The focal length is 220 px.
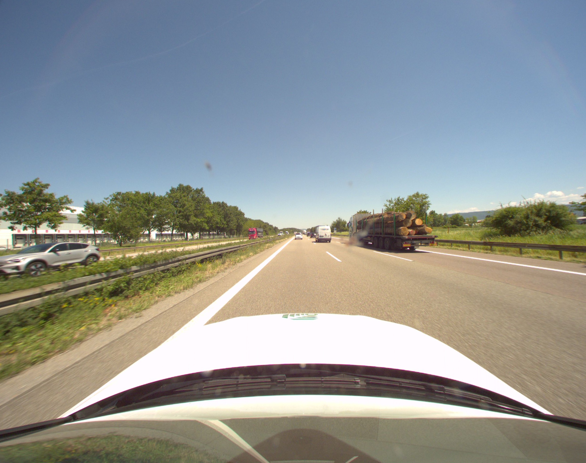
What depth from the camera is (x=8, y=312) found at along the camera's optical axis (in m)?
3.22

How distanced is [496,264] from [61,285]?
14370 mm

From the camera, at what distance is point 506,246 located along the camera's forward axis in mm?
13942

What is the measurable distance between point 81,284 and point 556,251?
21485mm

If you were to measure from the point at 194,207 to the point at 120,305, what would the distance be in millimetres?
79993

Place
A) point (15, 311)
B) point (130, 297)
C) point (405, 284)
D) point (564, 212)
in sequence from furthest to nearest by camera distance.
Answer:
point (564, 212) → point (405, 284) → point (130, 297) → point (15, 311)

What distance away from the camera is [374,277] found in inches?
287

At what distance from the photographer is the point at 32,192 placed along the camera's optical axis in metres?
31.4

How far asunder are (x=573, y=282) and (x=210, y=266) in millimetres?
12107

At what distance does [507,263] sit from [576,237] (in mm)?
8679

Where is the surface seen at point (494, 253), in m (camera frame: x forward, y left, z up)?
(14.20, -12.77, -1.52)

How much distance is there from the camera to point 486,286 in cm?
604

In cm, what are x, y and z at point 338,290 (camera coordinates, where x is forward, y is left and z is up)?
(564, -106, -154)

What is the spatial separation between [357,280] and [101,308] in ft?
20.4

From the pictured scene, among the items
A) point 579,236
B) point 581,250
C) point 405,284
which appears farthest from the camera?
point 579,236

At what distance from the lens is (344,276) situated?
24.7 feet

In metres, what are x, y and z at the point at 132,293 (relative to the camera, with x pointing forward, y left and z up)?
(5.42, 4.07, -1.55)

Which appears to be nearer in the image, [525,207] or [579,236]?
[579,236]

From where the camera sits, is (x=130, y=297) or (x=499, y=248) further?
(x=499, y=248)

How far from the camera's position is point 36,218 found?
3204cm

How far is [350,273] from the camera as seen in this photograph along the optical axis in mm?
8070

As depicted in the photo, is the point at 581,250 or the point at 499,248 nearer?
the point at 581,250

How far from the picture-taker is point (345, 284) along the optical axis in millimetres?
6317
